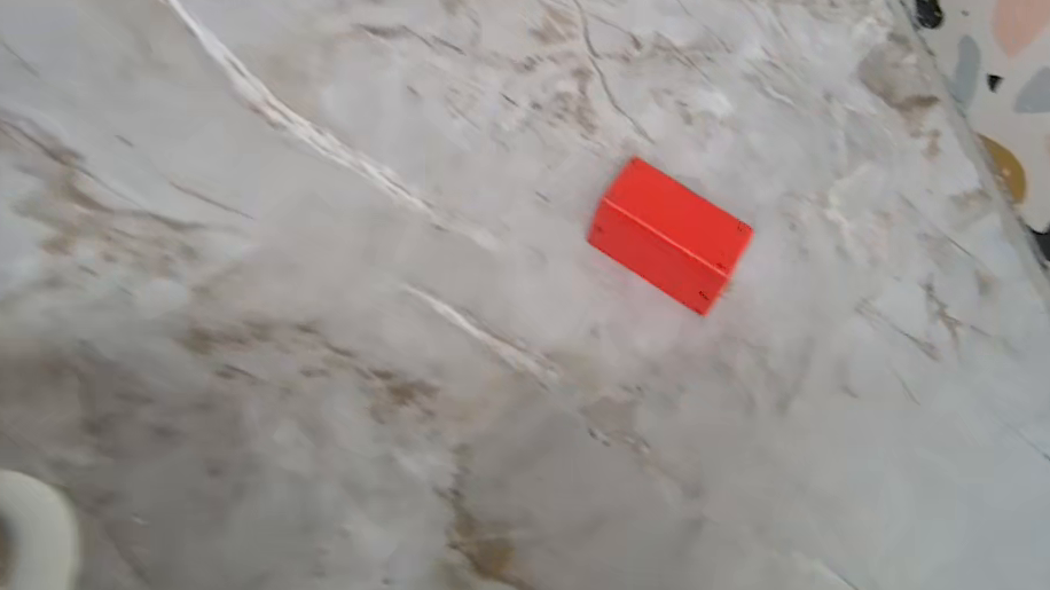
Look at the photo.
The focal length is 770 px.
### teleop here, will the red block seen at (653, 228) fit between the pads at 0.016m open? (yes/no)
no

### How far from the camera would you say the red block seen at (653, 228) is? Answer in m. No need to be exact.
0.30m.

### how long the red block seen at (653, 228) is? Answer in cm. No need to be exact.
Roughly 6cm.

